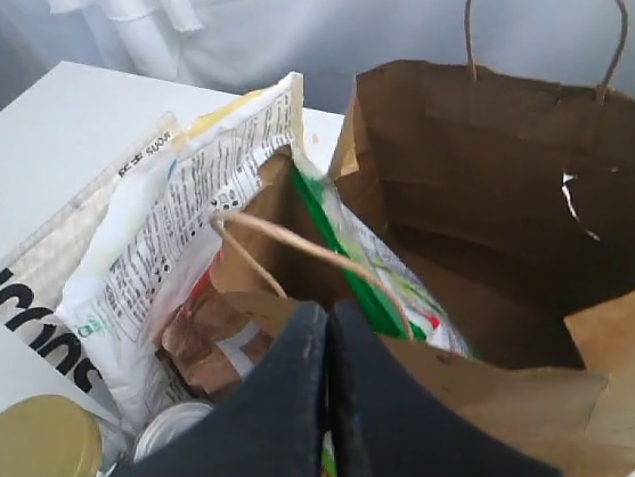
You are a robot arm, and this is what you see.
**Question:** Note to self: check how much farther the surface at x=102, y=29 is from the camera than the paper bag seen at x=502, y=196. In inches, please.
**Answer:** 20.0 inches

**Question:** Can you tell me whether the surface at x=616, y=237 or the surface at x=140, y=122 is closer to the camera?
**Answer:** the surface at x=616, y=237

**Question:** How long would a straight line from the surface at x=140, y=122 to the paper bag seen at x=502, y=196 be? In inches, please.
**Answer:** 24.3 inches

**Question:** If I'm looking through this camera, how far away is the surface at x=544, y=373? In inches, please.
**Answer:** 9.6 inches

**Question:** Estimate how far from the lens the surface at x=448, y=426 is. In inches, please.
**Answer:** 2.8 inches

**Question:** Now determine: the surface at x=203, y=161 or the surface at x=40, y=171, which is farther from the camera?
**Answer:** the surface at x=40, y=171

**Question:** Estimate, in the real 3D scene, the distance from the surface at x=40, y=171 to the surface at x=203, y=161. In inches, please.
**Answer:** 20.5 inches

